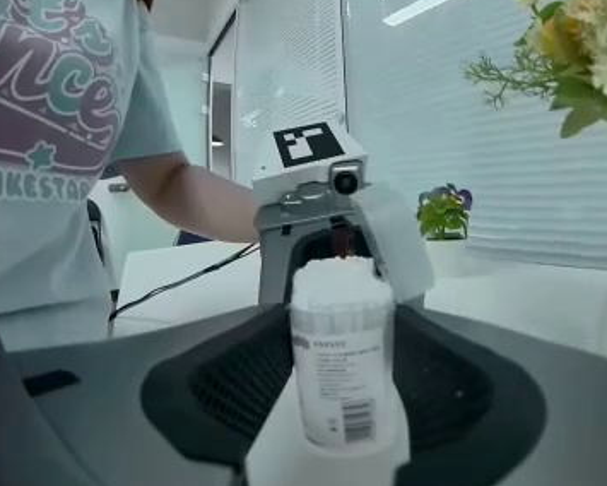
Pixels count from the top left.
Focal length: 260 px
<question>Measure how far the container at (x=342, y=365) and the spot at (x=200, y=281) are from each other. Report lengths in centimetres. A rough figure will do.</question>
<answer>About 44 centimetres</answer>
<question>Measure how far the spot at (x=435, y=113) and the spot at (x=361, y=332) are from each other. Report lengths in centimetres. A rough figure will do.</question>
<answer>About 57 centimetres</answer>
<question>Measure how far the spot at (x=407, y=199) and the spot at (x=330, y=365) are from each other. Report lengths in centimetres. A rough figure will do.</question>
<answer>About 59 centimetres</answer>
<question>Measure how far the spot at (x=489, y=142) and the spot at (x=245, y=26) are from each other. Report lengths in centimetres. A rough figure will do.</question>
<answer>About 170 centimetres</answer>
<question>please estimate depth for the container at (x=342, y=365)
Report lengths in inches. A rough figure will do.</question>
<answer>About 4 inches</answer>
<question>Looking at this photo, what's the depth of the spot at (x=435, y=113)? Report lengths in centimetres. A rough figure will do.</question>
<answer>About 48 centimetres</answer>
